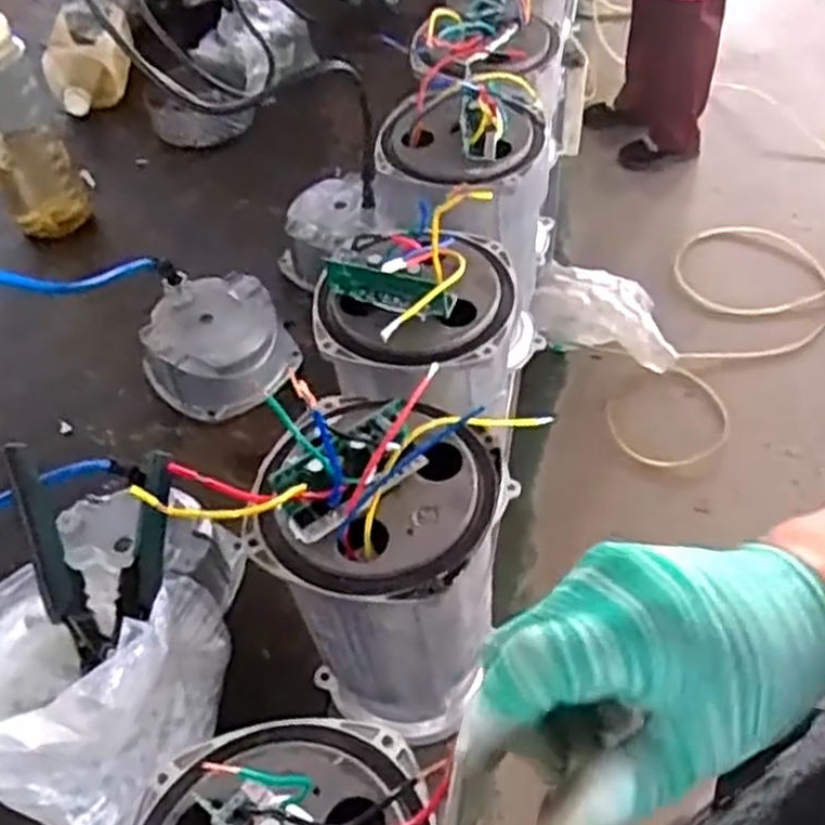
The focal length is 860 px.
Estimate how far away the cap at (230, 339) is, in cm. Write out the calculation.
Edges: (142, 356), (302, 356)
Real span ~ 15.1 cm
Span in pixels = 302 - 142 = 160 px
Distance from the camera = focal length * real span / span in pixels = 860 * 15.1 / 160 = 81.2 cm
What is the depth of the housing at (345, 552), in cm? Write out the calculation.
Edges: (180, 475), (513, 478)
Real span ~ 21.1 cm
Span in pixels = sqrt((513 - 180)**2 + (478 - 475)**2) = 333 px
Distance from the camera = focal length * real span / span in pixels = 860 * 21.1 / 333 = 54.5 cm
